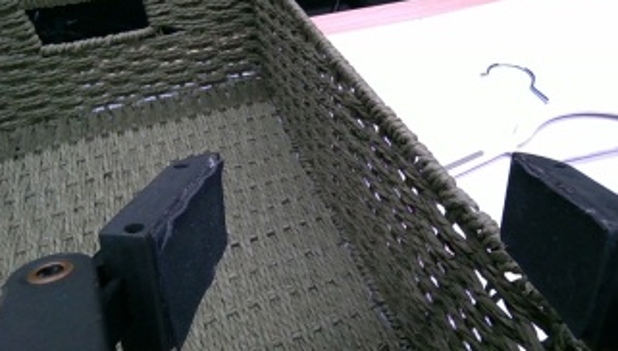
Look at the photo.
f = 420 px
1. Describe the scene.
A dark green woven basket with a handle opening fills much of the view, and it looks empty. The black gripper fingers are on either side of its wall. To the right is a bright white surface with a small curved hook and some thin, wire-like items on it.
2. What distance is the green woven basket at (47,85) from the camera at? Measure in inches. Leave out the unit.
13.9
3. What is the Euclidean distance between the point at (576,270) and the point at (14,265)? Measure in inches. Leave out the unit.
12.0
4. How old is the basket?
Can't tell from the photo.
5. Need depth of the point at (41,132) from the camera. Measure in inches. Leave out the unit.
14.3
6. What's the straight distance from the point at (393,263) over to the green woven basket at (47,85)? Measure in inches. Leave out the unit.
12.4
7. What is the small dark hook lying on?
The small dark hook is lying on the white surface.
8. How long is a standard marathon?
About 42.2 kilometres
